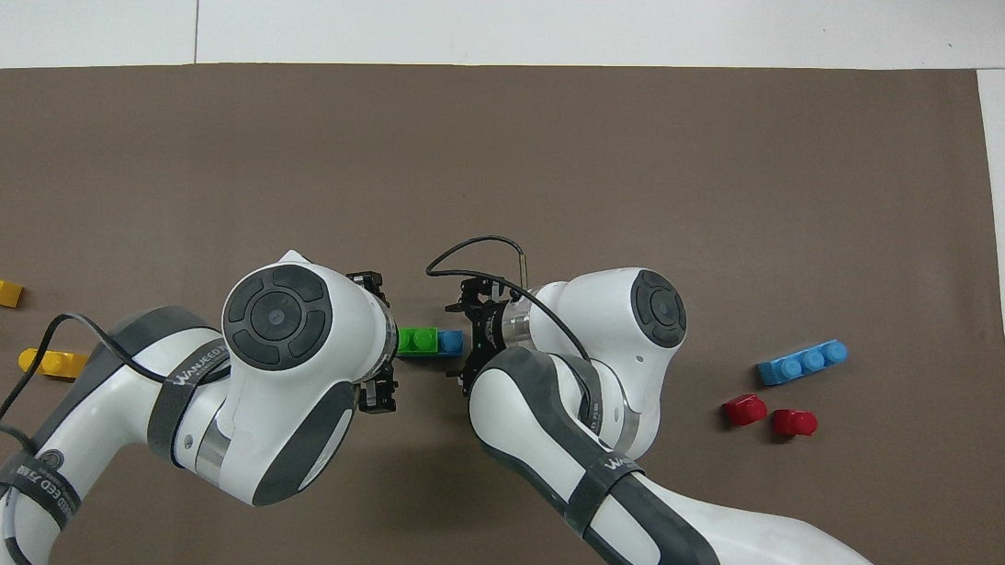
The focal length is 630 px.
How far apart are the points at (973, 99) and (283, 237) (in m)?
0.991
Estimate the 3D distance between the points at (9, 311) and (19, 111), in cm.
28.6
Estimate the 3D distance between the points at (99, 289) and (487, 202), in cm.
54.8
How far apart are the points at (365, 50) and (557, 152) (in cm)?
31.2
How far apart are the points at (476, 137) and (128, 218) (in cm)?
50.0
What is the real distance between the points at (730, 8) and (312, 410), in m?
0.866
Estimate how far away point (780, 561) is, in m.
0.386
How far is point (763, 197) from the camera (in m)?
0.879
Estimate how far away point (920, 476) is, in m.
0.839
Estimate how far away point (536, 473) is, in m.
0.484
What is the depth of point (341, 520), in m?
0.829
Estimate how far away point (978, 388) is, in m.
0.846
